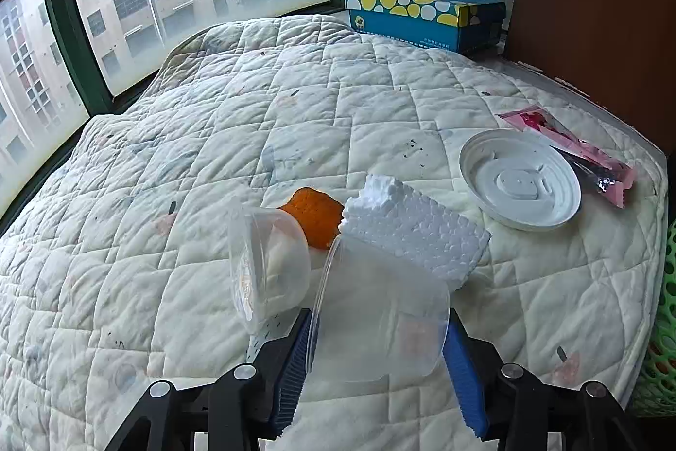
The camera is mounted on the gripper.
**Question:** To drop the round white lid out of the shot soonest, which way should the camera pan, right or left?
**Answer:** left

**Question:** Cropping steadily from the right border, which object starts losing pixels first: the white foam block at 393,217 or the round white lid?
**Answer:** the round white lid

